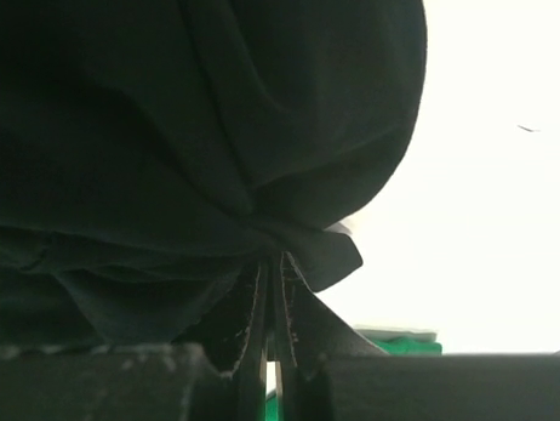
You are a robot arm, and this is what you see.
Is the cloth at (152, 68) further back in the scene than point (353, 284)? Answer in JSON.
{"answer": false}
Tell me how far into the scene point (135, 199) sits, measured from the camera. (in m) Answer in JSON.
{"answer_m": 0.114}
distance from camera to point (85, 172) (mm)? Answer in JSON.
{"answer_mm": 106}
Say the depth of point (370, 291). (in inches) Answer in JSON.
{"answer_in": 9.0}
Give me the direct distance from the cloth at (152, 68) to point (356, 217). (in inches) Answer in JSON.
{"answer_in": 4.2}
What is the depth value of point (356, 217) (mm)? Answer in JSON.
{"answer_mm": 185}
